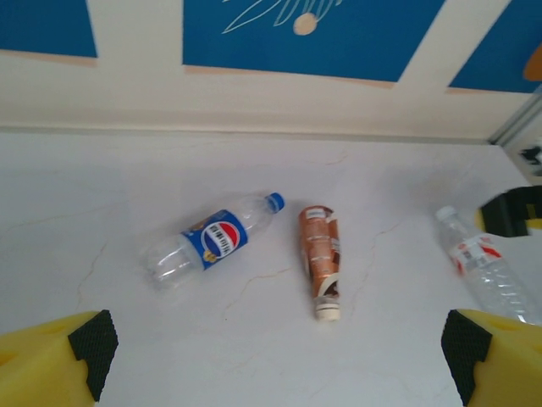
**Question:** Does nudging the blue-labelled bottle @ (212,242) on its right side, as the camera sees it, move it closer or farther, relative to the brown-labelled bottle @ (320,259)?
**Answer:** farther

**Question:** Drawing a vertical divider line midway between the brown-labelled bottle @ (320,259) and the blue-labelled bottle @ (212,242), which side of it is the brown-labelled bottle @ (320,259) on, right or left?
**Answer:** right

